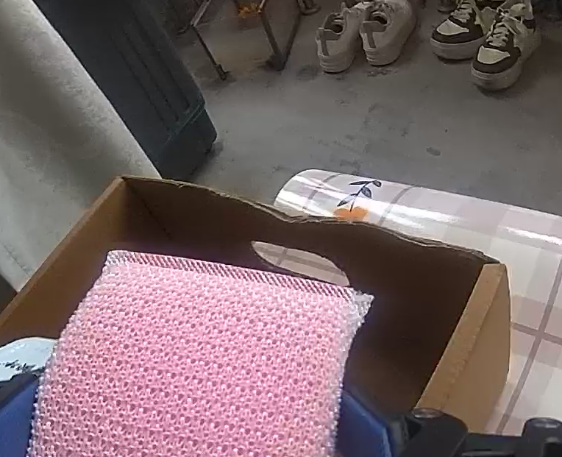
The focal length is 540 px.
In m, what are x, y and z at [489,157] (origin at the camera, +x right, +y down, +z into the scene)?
(0.404, -0.136, 1.003)

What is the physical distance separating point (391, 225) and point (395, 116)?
790 mm

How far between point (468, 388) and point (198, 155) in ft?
3.514

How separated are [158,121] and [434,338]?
0.925 m

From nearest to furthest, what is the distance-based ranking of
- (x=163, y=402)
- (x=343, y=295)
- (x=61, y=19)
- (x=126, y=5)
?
(x=163, y=402), (x=343, y=295), (x=61, y=19), (x=126, y=5)

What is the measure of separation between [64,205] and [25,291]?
1.511 feet

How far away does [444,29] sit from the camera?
1.193m

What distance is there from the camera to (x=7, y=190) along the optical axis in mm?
685

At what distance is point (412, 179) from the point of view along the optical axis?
103.3 cm

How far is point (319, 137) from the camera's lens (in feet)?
3.948

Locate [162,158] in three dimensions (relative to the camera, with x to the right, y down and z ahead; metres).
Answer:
(-0.245, -0.148, 1.132)

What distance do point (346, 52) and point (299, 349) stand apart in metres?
1.282

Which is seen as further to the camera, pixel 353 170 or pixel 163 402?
pixel 353 170

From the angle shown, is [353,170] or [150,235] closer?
[150,235]

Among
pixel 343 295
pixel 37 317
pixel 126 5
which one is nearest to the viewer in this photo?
pixel 343 295

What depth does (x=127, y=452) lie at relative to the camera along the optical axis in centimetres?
10.4

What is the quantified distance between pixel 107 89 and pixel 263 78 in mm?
560

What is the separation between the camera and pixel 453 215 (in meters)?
0.414

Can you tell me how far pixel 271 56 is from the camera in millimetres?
1433

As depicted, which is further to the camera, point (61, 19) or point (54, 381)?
point (61, 19)

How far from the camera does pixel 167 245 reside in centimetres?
43.1

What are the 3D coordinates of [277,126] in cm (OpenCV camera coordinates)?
(-0.4, -24.0, 128.4)

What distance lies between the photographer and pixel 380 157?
109.9 centimetres
